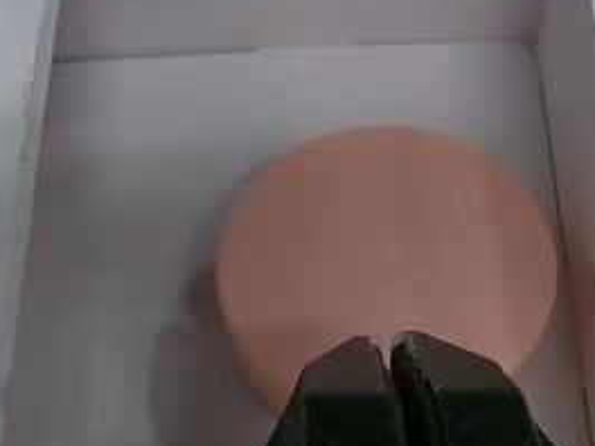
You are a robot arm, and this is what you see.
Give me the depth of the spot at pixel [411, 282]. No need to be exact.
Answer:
About 6 inches from the camera.
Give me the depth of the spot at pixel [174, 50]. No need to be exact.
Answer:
About 7 inches from the camera.
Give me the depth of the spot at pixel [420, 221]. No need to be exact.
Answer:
About 6 inches from the camera.
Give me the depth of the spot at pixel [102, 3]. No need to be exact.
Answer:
About 7 inches from the camera.
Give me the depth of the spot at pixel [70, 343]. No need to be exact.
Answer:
About 6 inches from the camera.
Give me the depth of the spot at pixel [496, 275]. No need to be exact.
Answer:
About 6 inches from the camera.
